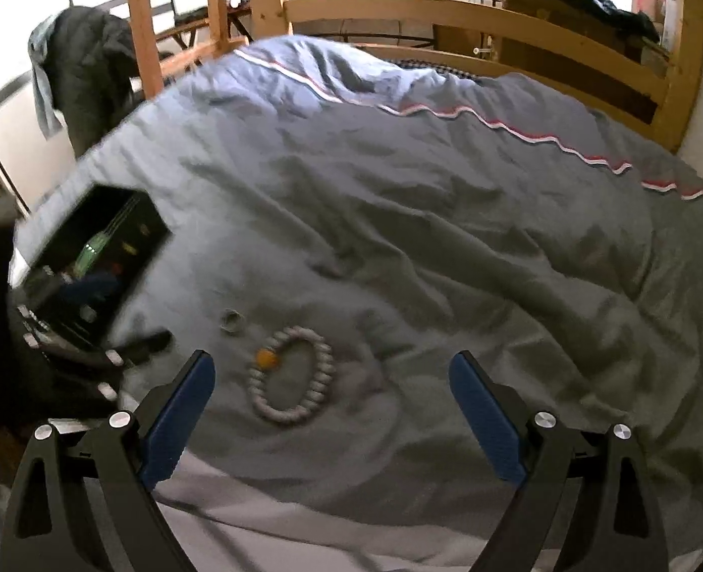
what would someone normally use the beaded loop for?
It's normally worn around the wrist as jewelry.

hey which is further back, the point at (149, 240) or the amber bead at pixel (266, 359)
point at (149, 240)

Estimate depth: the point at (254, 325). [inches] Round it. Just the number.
10

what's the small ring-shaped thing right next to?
It's next to the beaded bracelet.

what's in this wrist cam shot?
A gripper with blue pads is over a rumpled grey bed cover with a beaded bracelet and a small ring on it, with an open black box off to the left and a wooden bed frame behind.

